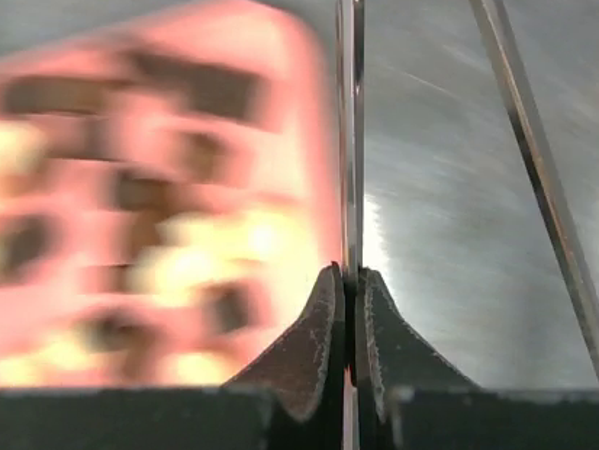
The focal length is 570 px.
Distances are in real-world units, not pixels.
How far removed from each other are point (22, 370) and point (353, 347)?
1.152 ft

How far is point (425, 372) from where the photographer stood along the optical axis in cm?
8.2

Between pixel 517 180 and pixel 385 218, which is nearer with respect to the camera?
pixel 517 180

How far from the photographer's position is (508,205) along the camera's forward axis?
250mm

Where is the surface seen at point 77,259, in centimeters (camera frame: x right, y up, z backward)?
(-13.5, -2.1, -36.4)

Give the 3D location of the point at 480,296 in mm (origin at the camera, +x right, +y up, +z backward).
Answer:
(86, -34, -262)

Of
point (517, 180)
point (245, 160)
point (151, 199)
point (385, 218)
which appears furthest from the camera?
point (151, 199)

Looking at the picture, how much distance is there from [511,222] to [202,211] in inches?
6.44

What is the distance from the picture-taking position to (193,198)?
32.0 cm

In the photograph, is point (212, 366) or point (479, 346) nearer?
point (479, 346)

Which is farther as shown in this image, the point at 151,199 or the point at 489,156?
the point at 151,199

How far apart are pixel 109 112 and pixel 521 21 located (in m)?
0.230

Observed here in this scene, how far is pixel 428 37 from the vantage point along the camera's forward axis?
0.830ft

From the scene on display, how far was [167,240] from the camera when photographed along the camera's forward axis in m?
0.314

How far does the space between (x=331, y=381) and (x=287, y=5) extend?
238mm

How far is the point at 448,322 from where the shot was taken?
0.271 m

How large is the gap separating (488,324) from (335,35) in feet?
0.514

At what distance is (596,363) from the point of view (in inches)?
9.59

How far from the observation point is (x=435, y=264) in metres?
0.269

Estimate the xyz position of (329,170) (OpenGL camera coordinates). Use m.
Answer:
(0.016, 0.027, -0.283)

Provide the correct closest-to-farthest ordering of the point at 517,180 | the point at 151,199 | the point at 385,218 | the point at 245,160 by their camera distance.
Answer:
the point at 517,180 → the point at 385,218 → the point at 245,160 → the point at 151,199

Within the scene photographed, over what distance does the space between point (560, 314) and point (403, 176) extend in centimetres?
9.6

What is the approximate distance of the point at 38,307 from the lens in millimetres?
386
